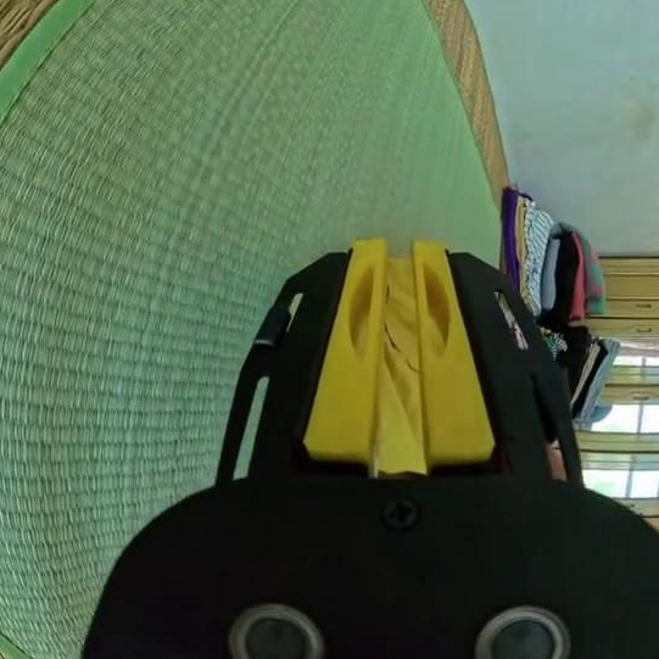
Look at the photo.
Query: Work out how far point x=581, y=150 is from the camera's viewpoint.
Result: 86.4 cm.
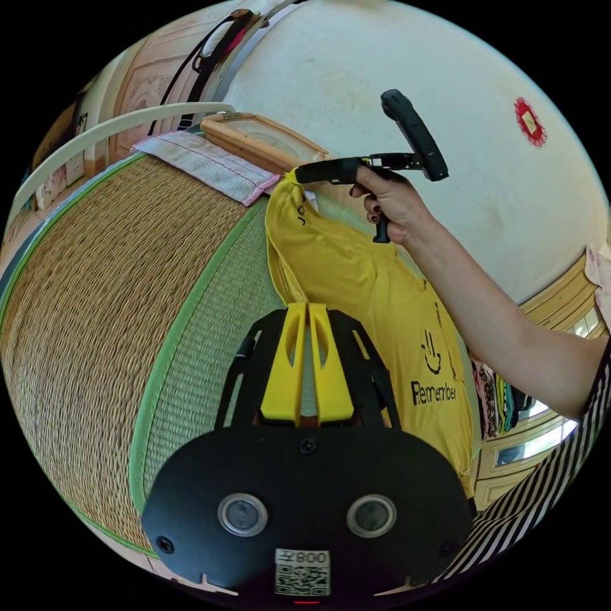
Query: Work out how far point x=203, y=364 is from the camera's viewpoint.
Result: 15.2 cm.
